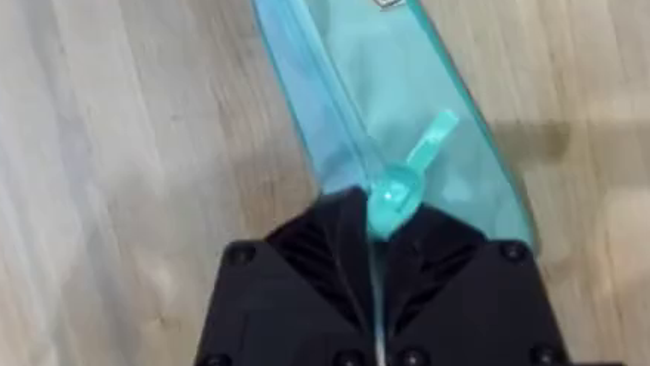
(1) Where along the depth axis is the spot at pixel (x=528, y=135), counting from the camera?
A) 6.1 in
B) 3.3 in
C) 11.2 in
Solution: C
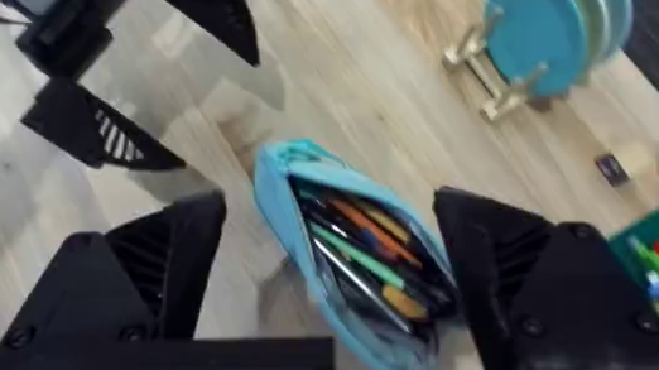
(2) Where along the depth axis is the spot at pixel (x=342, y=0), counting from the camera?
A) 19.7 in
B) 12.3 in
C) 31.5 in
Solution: A
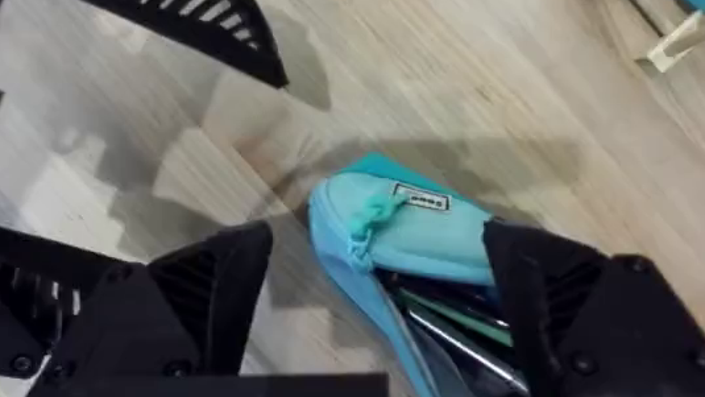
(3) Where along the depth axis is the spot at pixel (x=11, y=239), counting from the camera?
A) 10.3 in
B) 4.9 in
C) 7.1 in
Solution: C
